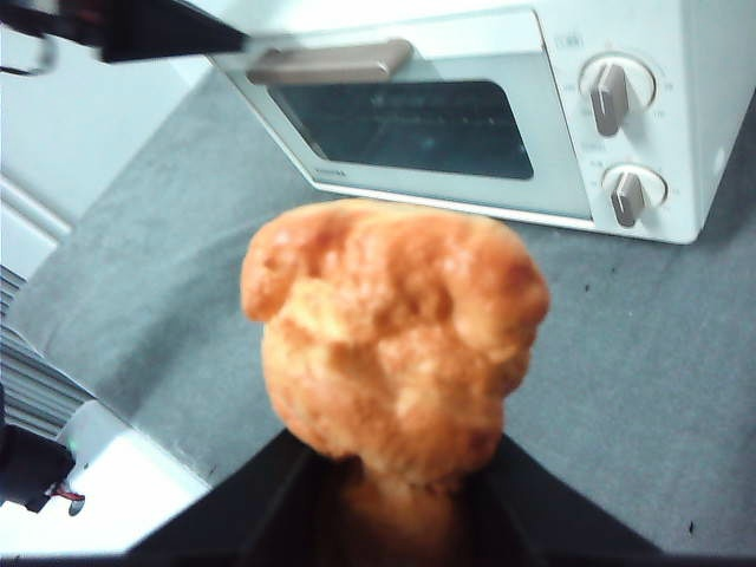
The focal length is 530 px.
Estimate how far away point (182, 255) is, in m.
0.651
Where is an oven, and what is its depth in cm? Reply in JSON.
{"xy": [697, 118], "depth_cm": 26.5}
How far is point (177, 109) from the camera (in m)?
0.910
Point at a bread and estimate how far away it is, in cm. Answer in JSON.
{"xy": [396, 337], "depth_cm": 8.0}
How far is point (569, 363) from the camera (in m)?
0.357
